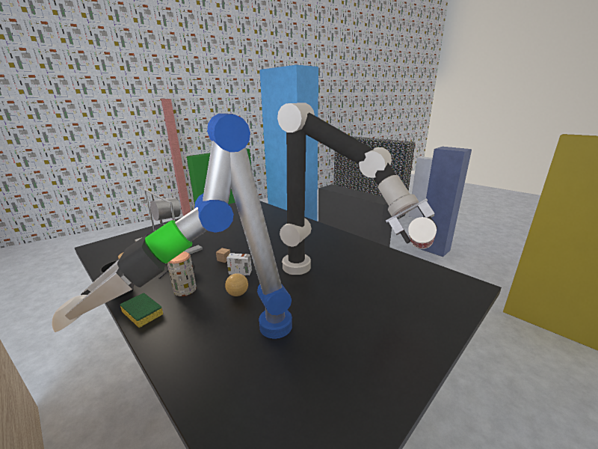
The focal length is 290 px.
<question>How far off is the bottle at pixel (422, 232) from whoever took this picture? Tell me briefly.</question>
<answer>Depth: 67.8 centimetres.</answer>
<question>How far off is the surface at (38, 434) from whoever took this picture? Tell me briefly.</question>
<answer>Depth: 110.8 centimetres.</answer>
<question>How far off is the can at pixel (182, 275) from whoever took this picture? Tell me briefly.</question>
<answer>Depth: 84.3 centimetres.</answer>
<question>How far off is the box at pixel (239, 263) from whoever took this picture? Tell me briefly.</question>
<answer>Depth: 95.8 centimetres.</answer>
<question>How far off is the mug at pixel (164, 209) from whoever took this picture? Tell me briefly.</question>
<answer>Depth: 114.6 centimetres.</answer>
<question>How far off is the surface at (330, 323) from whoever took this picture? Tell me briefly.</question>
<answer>Depth: 75.8 centimetres.</answer>
